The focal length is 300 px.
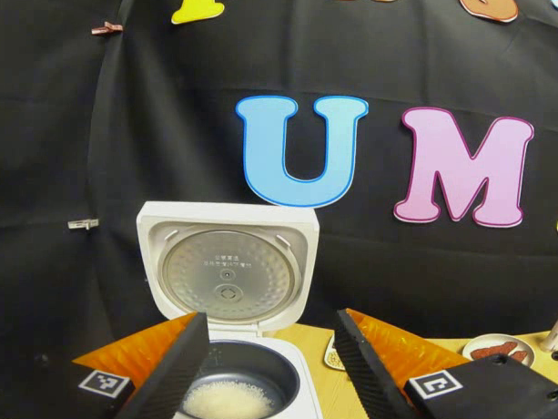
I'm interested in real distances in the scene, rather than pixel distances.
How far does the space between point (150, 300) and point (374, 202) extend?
2.763 feet

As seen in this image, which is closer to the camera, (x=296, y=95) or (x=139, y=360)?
(x=139, y=360)

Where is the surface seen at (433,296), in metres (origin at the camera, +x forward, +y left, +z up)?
(0.654, -0.402, -0.266)

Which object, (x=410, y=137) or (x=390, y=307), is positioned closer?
(x=410, y=137)

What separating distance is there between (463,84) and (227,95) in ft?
1.980

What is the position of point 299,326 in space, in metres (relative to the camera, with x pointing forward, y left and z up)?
(0.730, -0.056, -0.361)

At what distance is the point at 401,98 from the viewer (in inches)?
23.20

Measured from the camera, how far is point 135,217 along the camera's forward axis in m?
0.854

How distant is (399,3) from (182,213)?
0.757 metres

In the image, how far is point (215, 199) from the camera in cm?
78.0

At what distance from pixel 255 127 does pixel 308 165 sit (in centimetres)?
17.1

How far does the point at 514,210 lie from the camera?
0.547m

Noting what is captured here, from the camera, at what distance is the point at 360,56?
1.925 feet

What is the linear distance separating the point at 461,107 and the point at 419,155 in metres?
0.174

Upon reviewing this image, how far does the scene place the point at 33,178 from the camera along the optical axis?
61.7 centimetres

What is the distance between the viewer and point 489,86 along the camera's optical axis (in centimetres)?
49.7

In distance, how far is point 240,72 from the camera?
2.195ft

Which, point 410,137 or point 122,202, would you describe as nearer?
point 410,137

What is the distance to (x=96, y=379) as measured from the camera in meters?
0.065

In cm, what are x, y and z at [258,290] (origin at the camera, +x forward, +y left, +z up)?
(41.5, 2.9, -13.6)

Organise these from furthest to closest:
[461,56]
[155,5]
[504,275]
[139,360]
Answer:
[155,5] → [504,275] → [461,56] → [139,360]

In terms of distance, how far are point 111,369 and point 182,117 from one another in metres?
0.783

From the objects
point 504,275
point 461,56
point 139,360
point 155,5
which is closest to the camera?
point 139,360
